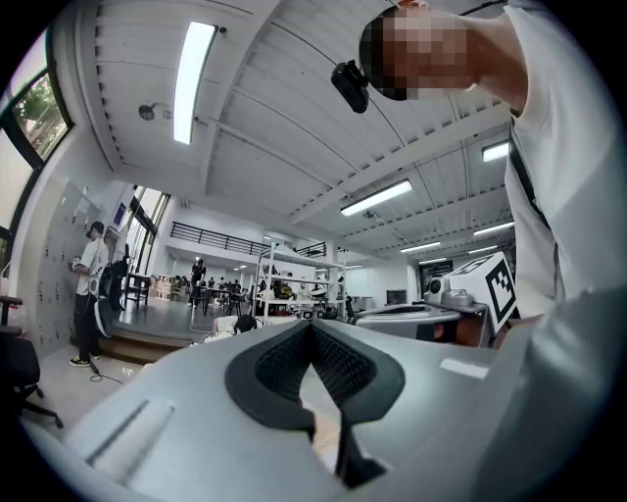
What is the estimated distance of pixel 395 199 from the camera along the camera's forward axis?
2549 millimetres

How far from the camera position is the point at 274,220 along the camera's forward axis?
3.246 meters

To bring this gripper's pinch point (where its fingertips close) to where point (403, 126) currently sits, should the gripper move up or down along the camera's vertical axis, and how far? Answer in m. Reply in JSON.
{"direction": "up", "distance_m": 1.416}

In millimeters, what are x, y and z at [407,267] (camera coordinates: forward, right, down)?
(4659, 3365, 625)

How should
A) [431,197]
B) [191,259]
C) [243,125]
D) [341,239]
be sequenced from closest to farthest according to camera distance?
[243,125]
[431,197]
[341,239]
[191,259]

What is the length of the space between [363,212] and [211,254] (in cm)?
538.3

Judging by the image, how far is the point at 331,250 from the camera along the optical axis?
4.057 meters

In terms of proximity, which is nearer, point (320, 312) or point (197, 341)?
point (197, 341)

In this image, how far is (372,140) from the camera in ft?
4.803

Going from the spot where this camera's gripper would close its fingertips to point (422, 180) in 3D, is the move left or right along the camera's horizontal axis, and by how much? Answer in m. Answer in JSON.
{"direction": "right", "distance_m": 1.815}

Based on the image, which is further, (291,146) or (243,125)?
(291,146)

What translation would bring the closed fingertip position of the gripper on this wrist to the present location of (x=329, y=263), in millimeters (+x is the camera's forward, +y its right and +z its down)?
(3166, 410, 256)

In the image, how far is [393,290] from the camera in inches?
192.01

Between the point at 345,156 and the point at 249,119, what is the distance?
4.087ft

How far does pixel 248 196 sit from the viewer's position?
8.746 ft

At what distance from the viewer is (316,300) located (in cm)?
290.4

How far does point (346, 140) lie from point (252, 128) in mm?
1104

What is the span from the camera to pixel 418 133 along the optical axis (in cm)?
124.0

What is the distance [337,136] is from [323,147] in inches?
8.76

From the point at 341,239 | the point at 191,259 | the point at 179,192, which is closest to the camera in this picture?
the point at 179,192

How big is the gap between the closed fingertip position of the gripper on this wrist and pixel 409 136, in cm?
216.8

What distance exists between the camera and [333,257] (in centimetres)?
403.4

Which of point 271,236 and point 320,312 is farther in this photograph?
point 271,236

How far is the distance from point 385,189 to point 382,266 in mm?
4087

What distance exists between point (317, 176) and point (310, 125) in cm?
80.9

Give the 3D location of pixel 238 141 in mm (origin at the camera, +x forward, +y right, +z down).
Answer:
(1508, -901, -1345)

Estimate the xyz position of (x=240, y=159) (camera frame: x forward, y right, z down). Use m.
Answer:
(1.789, -0.987, -1.266)
